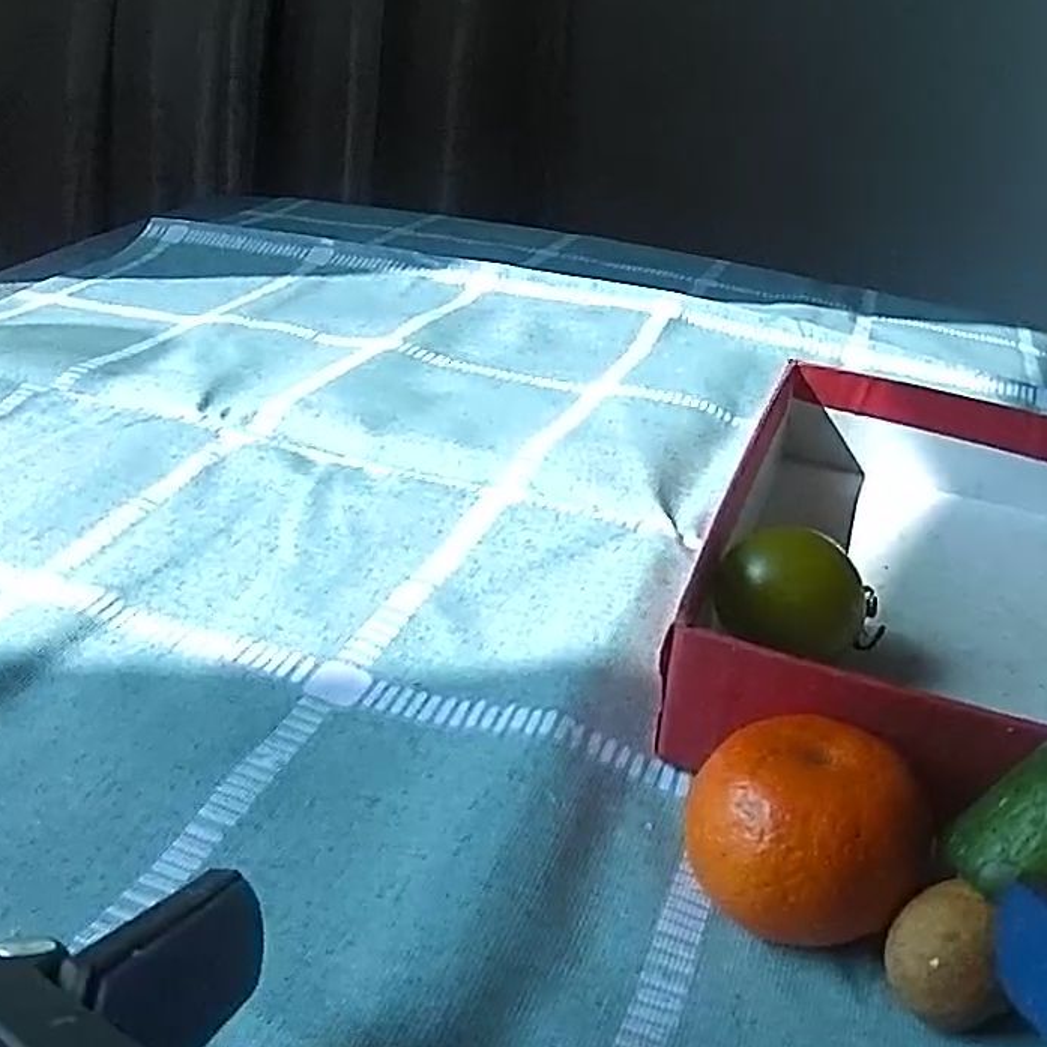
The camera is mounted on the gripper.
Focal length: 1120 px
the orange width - 42 millimeters
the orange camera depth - 181 millimeters
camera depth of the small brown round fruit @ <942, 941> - 172 millimeters
